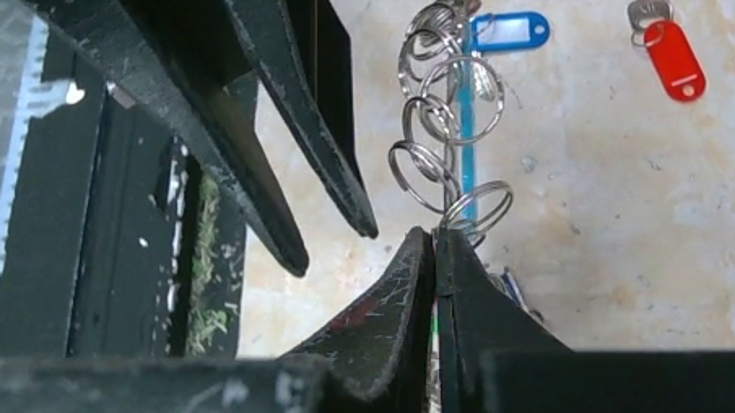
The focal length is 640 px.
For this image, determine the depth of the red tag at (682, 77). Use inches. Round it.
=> 14 inches
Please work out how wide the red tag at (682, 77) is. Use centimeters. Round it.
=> 2 centimeters
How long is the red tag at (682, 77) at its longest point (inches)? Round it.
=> 2 inches
